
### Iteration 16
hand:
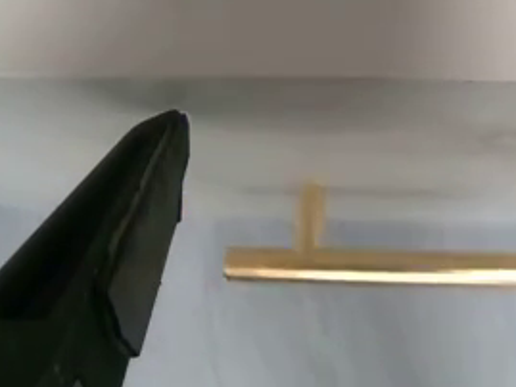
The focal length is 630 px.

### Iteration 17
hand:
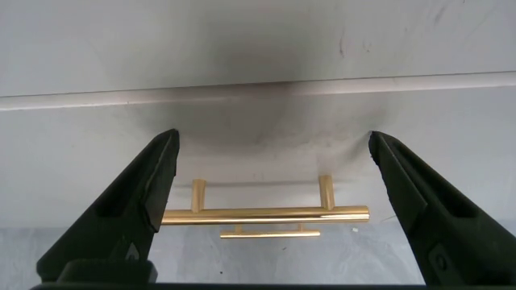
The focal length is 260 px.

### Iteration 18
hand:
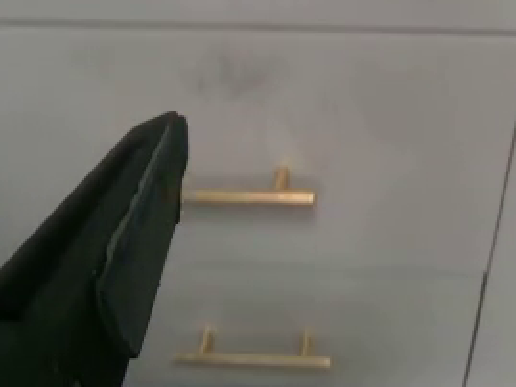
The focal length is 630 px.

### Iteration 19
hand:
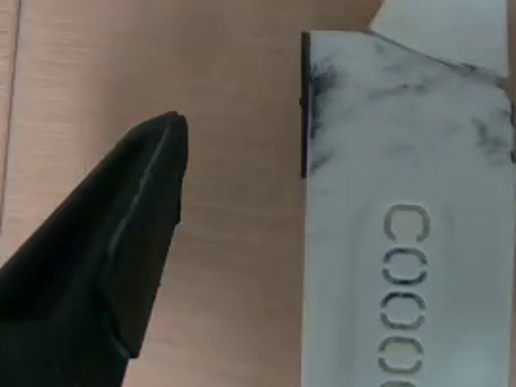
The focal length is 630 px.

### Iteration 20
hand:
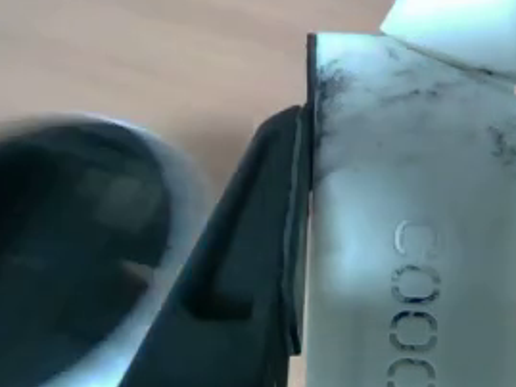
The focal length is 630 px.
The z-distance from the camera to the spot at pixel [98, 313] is 29.3 cm.
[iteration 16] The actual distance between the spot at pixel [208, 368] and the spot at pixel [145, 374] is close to 6.9 cm.
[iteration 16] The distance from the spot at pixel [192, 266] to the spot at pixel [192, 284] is 1.9 cm.
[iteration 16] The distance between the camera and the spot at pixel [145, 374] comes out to 72.3 cm.
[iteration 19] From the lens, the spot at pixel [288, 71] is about 14.5 cm away.
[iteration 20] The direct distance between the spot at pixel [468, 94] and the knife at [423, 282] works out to 3.8 cm.
